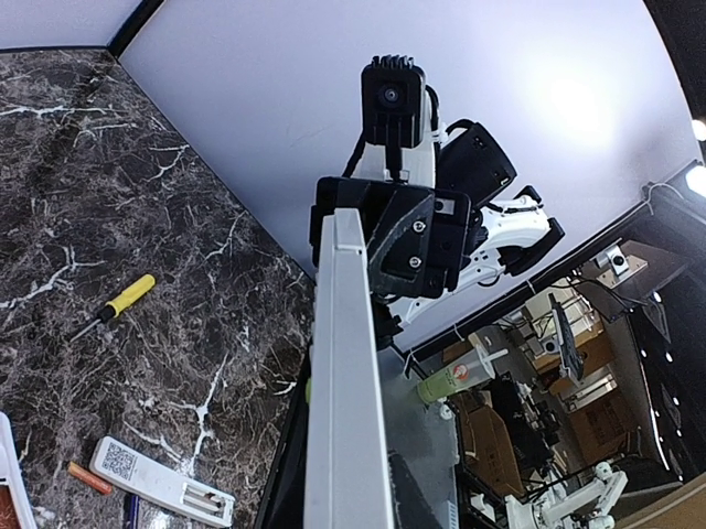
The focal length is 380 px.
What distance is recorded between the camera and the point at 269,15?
0.613 metres

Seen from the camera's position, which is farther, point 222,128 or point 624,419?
point 624,419

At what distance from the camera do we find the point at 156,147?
1.891ft

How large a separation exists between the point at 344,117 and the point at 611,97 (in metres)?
0.552

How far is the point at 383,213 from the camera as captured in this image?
0.190m

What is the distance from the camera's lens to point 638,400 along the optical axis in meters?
4.513

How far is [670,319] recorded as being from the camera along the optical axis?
4035 millimetres

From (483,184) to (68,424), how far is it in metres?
0.410

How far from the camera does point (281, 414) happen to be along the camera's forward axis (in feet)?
1.591

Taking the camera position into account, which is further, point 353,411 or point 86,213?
point 86,213

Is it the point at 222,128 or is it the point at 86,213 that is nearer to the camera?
the point at 86,213

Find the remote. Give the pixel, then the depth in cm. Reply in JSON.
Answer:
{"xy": [166, 482], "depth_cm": 27.9}

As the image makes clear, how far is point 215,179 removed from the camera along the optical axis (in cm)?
68.8

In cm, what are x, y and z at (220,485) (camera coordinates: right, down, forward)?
(-13.1, 23.4, 34.2)

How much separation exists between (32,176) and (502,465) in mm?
2317

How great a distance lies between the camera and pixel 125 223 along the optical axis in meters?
0.439

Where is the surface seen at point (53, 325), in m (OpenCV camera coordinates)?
(-0.280, 0.058, 0.288)

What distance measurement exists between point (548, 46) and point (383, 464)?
2.551 feet
